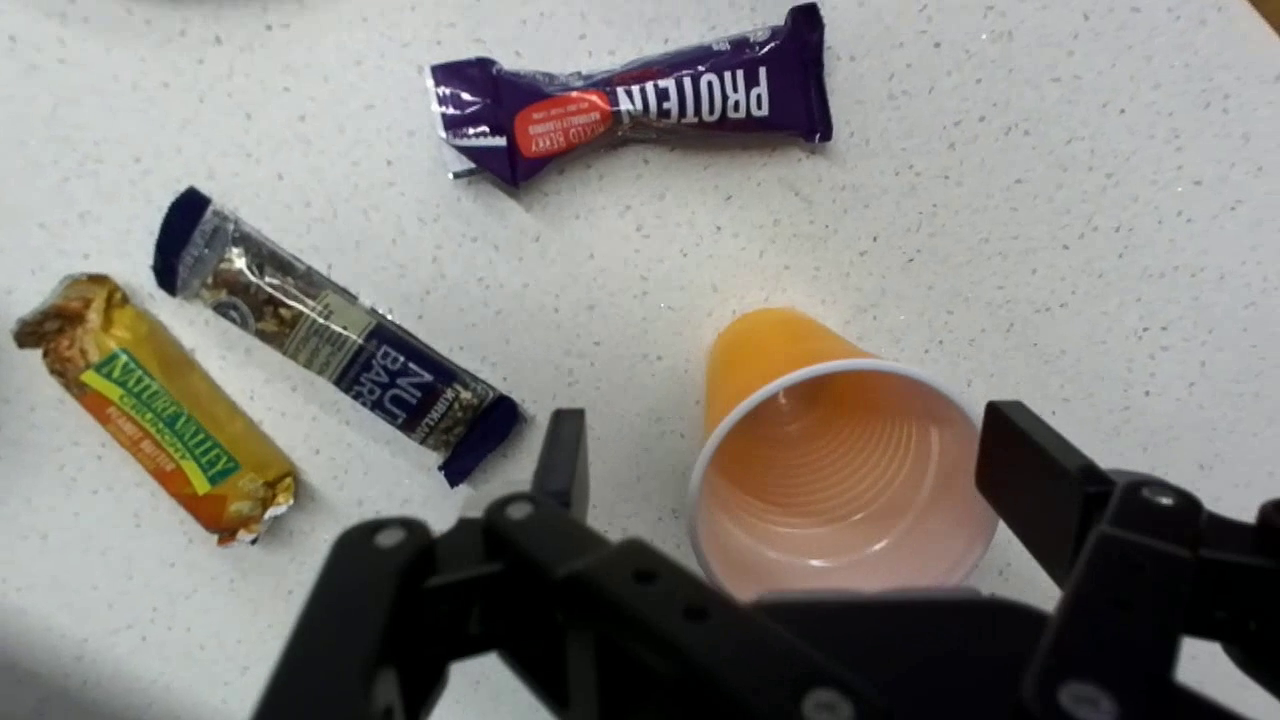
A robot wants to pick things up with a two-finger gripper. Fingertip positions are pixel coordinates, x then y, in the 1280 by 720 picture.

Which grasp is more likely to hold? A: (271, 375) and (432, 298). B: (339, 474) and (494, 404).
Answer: A

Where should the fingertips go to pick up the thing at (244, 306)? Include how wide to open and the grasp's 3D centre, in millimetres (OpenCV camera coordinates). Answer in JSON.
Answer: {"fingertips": [[312, 379], [375, 283]], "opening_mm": 54, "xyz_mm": [-130, -8, 311]}

